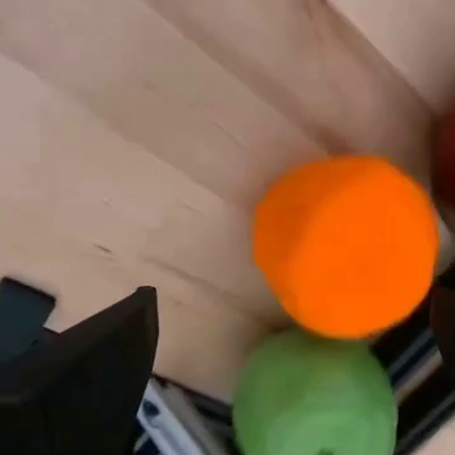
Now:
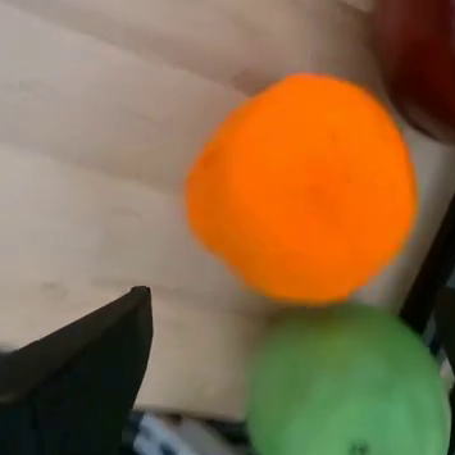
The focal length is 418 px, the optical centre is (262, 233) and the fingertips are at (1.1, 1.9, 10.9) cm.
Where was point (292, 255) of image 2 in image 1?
[331, 300]
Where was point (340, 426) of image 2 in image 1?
[314, 433]
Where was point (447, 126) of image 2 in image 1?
out of view
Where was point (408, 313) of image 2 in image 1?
[377, 350]
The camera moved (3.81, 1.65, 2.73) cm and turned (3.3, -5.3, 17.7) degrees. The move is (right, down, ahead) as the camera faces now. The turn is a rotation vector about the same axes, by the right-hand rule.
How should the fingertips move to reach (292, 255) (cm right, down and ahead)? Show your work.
In image 1: (331, 300)
Lens distortion: small
With the camera's turn undone = (331, 300) rotated by (-3.3, 5.3, -17.7) degrees = (393, 295)
Shift in x = 393 - 292 = 101 px
Pixels from centre = 393 - 262 = 131 px
Depth = (focal length * move right - pixels from centre * move ahead) / shift = (418 * 3.81 - 131 * 2.73) / 101 = (1592.58 - 357.63) / 101 = 1234.95 / 101 = 12.2 cm
Right of the camera = (x - centre x) * depth / focal length = (292 - 262) * 12.2 / 418 = 0.9 cm
Down from the camera = (y - centre y) * depth / focal length = (255 - 233) * 12.2 / 418 = 0.6 cm
Offset = (right, down, depth) - fingertips = (0.9, 0.6, 12.2) - (1.1, 1.9, 10.9) = (-0.2, -1.3, 1.3) cm
Between the fingers? no
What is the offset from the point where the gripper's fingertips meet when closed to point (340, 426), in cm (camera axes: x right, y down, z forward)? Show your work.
In image 1: (314, 433)
Lens distortion: small
With the camera's turn undone = (314, 433) rotated by (-3.3, 5.3, -17.7) degrees = (421, 435)
Shift in x = 421 - 340 = 81 px
Pixels from centre = 421 - 262 = 159 px
Depth = (focal length * move right - pixels from centre * move ahead) / shift = (418 * 3.81 - 159 * 2.73) / 81 = (1592.58 - 434.07) / 81 = 1158.51 / 81 = 14.3 cm
Right of the camera = (x - centre x) * depth / focal length = (340 - 262) * 14.3 / 418 = 2.7 cm
Down from the camera = (y - centre y) * depth / focal length = (426 - 233) * 14.3 / 418 = 6.6 cm
Offset = (right, down, depth) - fingertips = (2.7, 6.6, 14.3) - (1.1, 1.9, 10.9) = (1.6, 4.7, 3.4) cm
Between the fingers? no
